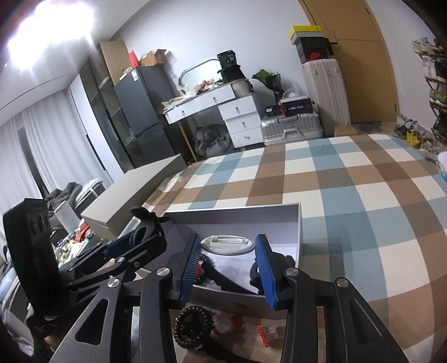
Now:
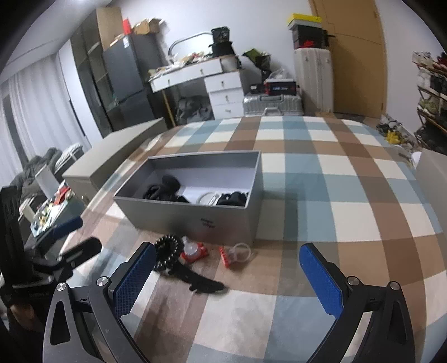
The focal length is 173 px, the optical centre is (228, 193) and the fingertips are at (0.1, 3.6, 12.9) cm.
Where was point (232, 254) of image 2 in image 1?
[272, 333]
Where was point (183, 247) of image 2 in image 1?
[214, 323]
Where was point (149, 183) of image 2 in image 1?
[172, 249]
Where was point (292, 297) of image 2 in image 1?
out of view
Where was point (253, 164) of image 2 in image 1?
[293, 218]
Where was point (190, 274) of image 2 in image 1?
[223, 351]
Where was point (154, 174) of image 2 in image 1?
[175, 230]
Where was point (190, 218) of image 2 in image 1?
[222, 301]
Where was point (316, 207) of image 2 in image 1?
[364, 257]
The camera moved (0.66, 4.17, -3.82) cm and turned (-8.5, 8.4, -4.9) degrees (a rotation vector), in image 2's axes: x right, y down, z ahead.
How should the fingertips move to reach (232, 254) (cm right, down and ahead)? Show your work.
Same point in image 1: (272, 333)
Lens distortion: too large to triangulate
Depth: about 16.4 cm
Right of the camera: about 0.4 cm
Down from the camera: about 6.0 cm
From the fingertips = (right, down, depth) - fingertips = (0.4, 6.0, 16.4) - (0.1, 3.6, 12.9) = (0.3, 2.4, 3.5) cm
Would closing now pinch that exact spot? no
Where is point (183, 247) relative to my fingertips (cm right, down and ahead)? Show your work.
Same point in image 1: (214, 323)
Lens distortion: too large to triangulate
Depth: about 17.9 cm
Right of the camera: about -4.9 cm
Down from the camera: about 5.9 cm
From the fingertips = (right, down, depth) - fingertips = (-4.9, 5.9, 17.9) - (0.1, 3.6, 12.9) = (-5.0, 2.3, 5.0) cm
Would closing now pinch that exact spot? no
